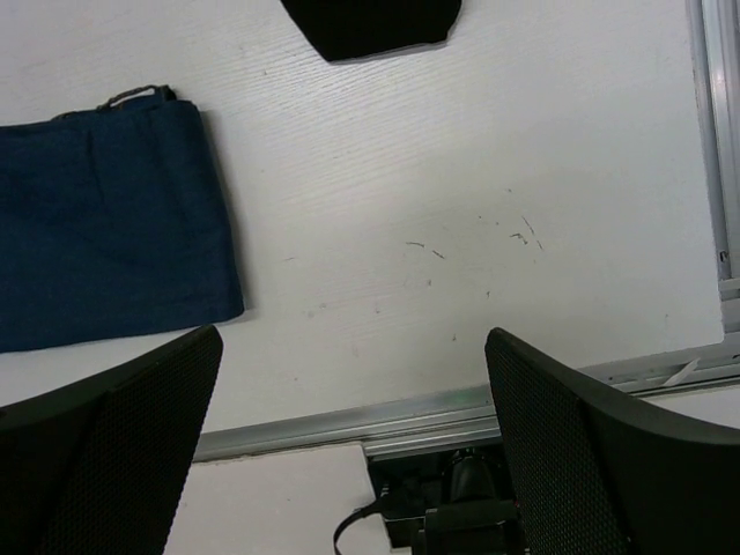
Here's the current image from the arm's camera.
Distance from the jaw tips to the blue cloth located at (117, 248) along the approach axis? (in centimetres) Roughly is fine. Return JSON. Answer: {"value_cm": 20}
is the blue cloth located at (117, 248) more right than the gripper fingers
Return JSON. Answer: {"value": false}
